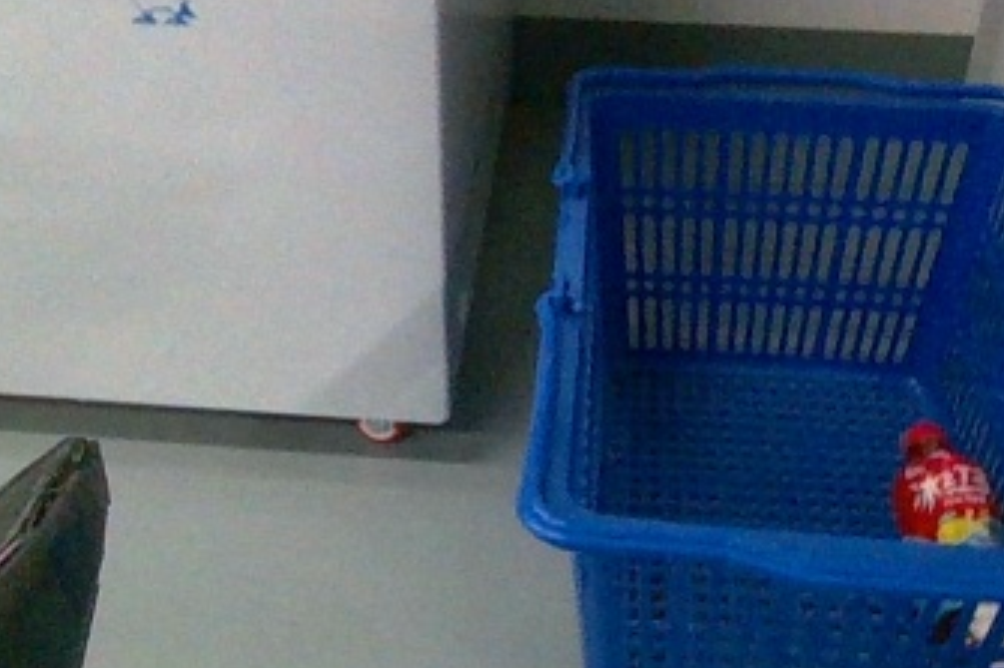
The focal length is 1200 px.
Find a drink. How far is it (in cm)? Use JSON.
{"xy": [942, 489], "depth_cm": 76.9}
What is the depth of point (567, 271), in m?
0.69
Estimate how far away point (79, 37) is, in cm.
69.2
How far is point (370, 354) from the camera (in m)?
0.80
